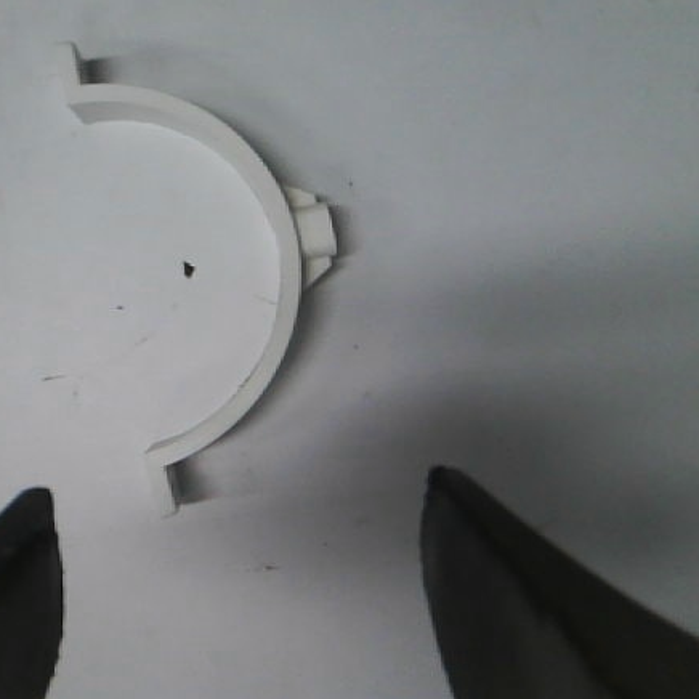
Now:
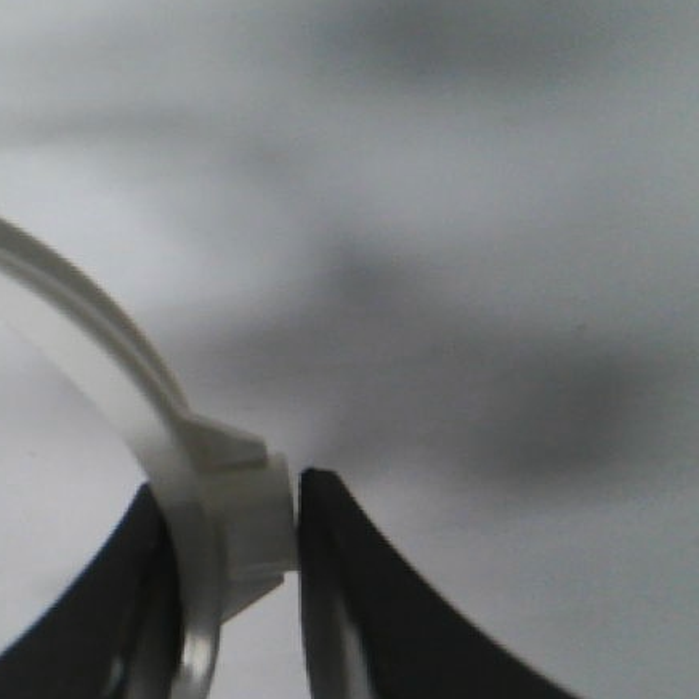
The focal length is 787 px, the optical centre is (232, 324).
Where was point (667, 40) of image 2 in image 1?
out of view
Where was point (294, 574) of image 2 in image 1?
on the gripper
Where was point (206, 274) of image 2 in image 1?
out of view
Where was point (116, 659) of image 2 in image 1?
on the gripper
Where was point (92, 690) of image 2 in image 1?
on the gripper
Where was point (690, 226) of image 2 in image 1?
out of view
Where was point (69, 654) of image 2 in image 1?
on the gripper
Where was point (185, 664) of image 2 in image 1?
on the gripper
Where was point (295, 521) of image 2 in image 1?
on the gripper
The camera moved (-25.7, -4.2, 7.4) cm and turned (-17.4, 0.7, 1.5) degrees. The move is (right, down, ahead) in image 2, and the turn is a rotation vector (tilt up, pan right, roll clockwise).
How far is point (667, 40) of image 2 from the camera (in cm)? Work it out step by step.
In image 1: out of view, so can't triangulate
Depth by eye ≈ 17.5 cm
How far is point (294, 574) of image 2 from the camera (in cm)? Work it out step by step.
In image 1: it moves with the camera, so can't triangulate
Depth by eye ≈ 8.6 cm
